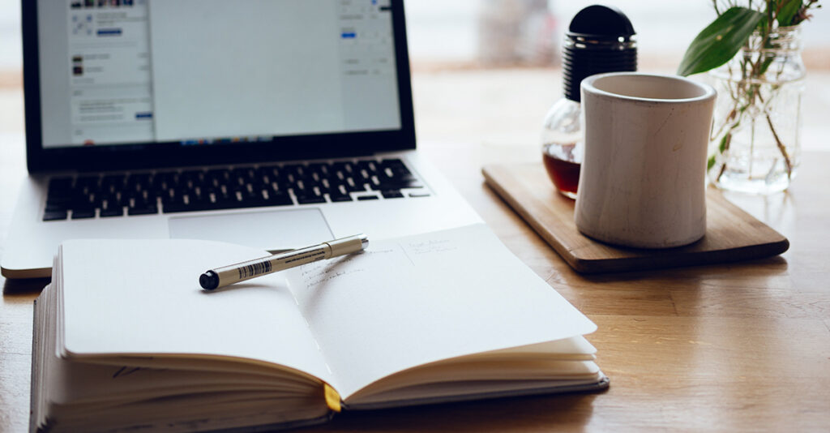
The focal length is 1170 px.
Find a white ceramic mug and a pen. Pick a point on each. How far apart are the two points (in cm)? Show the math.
White ceramic mug: at (644, 159), depth ~ 70.9 cm
Pen: at (280, 261), depth ~ 66.5 cm
Offset across the image ~ 22.3 cm
Depth offset = 70.9 - 66.5 = 4.4 cm
Total distance = sqrt(offset across the image**2 + depth offset**2) = sqrt(22.3**2 + 4.4**2) = 22.7 cm
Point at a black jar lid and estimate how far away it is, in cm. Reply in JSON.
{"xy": [596, 46], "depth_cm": 78.5}
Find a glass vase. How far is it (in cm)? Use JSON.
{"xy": [759, 115], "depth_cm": 83.2}
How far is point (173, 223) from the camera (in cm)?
78.3
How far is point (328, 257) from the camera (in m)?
0.69
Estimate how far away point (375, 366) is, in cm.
58.5
